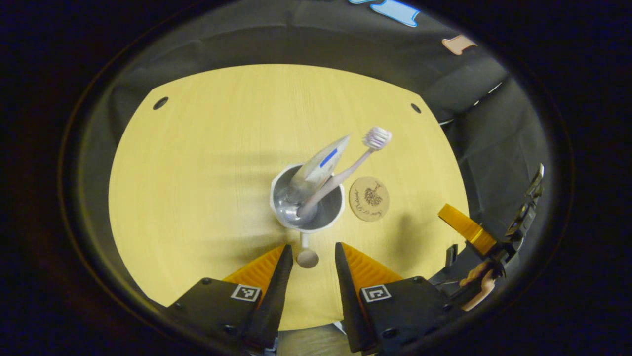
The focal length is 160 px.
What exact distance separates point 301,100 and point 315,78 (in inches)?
5.57

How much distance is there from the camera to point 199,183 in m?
0.228

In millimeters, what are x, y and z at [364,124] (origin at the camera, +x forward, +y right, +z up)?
(364, 125, 158)

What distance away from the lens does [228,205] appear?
0.756 ft

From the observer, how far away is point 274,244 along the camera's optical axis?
0.755ft

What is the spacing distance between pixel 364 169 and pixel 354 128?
11.9 centimetres

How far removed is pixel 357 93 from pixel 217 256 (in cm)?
58.2

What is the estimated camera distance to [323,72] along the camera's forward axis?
40.3cm

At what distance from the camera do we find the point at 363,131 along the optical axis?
13.97 inches

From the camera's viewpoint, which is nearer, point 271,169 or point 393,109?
point 271,169

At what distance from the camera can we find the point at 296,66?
386 mm

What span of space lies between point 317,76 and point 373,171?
1.207ft

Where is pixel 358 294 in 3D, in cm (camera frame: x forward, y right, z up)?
(6.6, 2.5, -7.7)

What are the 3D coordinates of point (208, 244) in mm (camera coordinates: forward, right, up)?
(200, -183, -125)

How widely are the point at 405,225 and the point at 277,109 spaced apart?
421 millimetres

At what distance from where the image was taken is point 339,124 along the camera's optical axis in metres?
0.340

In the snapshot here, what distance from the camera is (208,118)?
265mm

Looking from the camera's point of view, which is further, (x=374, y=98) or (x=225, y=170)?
(x=374, y=98)

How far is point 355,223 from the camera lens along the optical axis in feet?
0.898

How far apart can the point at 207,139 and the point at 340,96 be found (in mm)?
357

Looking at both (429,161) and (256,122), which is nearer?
(256,122)
